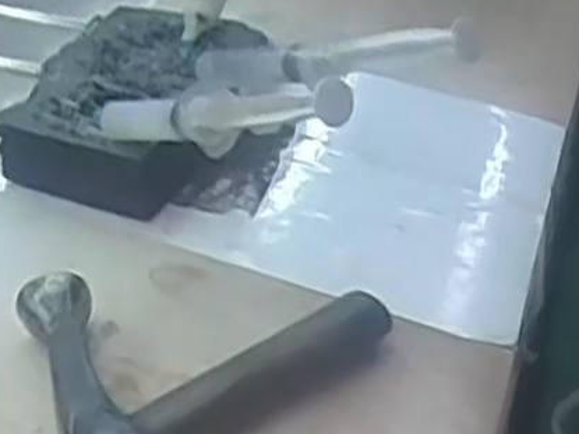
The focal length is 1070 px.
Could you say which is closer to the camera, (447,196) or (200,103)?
(200,103)

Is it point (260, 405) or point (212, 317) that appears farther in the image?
point (212, 317)

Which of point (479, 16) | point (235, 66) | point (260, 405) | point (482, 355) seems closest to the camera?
point (260, 405)

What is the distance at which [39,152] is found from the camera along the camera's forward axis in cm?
47.4

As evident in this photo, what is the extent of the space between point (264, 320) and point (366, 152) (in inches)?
4.74

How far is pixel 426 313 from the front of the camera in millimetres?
434

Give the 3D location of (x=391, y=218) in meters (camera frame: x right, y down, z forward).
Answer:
(0.046, 0.001, 0.487)

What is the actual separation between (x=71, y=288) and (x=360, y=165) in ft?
0.55

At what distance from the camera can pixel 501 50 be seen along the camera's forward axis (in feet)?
2.47

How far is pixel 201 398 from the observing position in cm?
37.0

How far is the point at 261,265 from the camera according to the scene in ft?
1.49

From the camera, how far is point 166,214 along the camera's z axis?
47.8 centimetres

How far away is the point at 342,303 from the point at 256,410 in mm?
57

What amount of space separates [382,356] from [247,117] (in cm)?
10.4

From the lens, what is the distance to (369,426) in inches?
15.14

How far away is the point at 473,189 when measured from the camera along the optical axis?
1.646ft

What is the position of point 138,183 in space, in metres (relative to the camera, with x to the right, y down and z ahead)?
(-0.065, -0.014, 0.463)

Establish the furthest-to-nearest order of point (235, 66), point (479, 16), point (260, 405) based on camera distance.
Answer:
point (479, 16), point (235, 66), point (260, 405)

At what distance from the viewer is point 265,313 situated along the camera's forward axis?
43.4 cm

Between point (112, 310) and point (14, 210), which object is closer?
point (112, 310)

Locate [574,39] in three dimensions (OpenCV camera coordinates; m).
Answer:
(0.196, -0.121, 0.746)

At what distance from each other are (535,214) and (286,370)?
163 millimetres

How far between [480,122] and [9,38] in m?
0.36
